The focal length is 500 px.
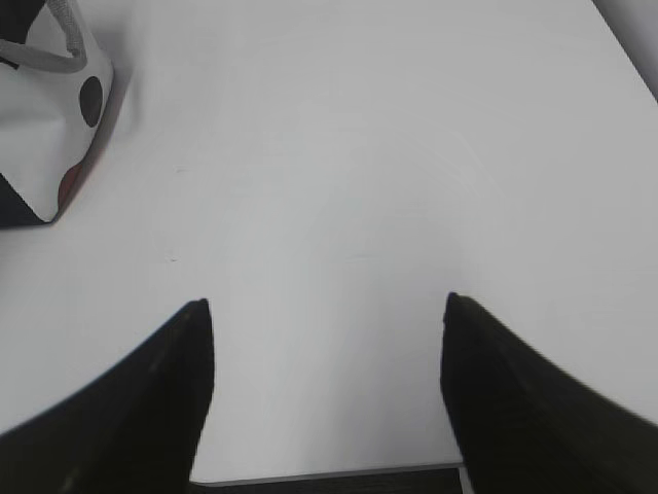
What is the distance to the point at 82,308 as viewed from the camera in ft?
1.280

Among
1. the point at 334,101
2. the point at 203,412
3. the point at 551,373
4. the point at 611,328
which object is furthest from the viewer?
the point at 334,101

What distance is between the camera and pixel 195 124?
49.7 centimetres

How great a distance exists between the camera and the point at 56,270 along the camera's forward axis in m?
0.413

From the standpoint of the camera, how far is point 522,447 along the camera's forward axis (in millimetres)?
77

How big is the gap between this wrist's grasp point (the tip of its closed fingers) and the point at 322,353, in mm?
236

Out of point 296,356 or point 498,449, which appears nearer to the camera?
point 498,449

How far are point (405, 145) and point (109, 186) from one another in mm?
271

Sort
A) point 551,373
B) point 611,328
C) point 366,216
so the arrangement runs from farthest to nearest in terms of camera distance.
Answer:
point 366,216
point 611,328
point 551,373

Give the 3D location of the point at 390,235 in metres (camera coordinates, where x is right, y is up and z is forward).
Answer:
(0.047, -0.006, 0.399)

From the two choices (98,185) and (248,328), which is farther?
(98,185)

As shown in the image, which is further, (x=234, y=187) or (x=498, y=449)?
(x=234, y=187)

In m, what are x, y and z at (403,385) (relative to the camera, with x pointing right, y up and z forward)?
(0.047, -0.103, 0.332)

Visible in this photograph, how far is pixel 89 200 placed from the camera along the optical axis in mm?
453

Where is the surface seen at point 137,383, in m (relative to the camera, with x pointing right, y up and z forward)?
(-0.032, -0.025, 0.082)

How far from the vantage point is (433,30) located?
540mm

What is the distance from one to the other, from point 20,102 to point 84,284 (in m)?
0.152

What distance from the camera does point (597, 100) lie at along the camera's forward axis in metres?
0.459

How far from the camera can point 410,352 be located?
0.344m

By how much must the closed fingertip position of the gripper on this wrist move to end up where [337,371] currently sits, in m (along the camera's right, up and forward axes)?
(0.005, -0.071, 0.220)

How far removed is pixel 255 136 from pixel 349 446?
28.9cm

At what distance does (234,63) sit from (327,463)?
0.411 metres

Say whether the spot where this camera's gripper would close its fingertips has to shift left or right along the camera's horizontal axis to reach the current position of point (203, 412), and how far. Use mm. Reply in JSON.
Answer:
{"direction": "left", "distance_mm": 27}

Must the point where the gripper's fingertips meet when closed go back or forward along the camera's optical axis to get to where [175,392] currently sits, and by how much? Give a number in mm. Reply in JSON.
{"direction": "back", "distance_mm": 27}

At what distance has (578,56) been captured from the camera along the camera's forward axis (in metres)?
0.495

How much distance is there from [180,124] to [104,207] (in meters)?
0.111

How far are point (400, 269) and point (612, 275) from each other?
0.488ft
